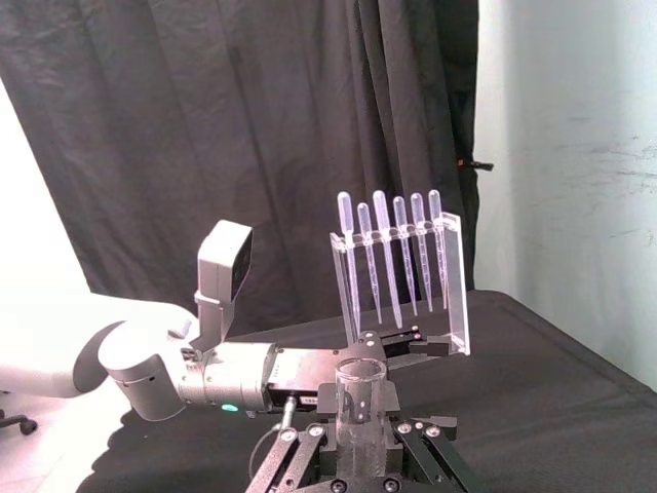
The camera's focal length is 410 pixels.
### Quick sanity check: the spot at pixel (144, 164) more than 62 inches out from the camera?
no

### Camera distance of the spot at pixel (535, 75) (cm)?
97.7

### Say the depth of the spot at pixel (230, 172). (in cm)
118.5

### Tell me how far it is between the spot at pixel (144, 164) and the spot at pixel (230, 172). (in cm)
26.9

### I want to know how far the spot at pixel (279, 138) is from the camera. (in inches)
45.0

